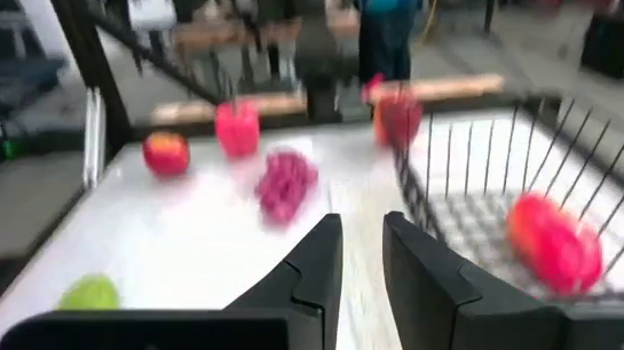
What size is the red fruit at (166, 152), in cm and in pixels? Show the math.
Actual size ≈ 6.4 cm
Edge pixels: (166, 133), (166, 176)
Size in the image = 176 - 133 = 43 px
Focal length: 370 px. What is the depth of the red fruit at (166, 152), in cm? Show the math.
Distance = focal length × actual size / size in the image = 370 × 6.4 / 43 = 55.1 cm
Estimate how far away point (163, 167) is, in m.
0.537
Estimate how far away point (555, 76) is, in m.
3.028
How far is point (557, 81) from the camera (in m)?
2.908
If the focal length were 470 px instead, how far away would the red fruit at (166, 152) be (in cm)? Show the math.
Distance = focal length × actual size / size in the image = 470 × 6.4 / 43 = 70.0 cm
